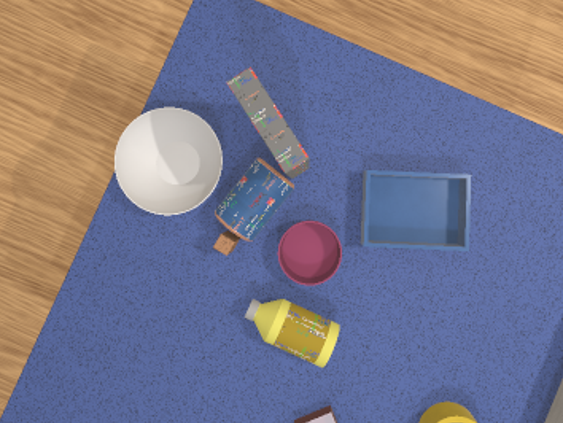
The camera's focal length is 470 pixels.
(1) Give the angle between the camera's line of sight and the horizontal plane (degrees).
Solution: 86°.
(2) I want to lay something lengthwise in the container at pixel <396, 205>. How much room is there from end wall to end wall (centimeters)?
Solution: 15cm.
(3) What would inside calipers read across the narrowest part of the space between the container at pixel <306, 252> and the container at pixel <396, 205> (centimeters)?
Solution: 3cm.
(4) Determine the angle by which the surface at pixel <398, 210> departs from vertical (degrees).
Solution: 90°.
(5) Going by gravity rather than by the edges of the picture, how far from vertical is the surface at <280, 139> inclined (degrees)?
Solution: 90°.
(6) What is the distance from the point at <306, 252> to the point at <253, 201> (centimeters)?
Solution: 13cm.
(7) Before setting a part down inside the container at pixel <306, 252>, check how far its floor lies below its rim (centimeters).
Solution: 4cm.
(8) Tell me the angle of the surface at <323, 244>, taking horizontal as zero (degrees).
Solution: 1°.
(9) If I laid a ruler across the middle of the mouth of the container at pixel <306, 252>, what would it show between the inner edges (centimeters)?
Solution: 9cm.
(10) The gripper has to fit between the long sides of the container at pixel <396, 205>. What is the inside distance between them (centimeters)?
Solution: 10cm.
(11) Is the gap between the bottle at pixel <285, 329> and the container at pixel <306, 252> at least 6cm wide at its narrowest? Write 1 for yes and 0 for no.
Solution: 0
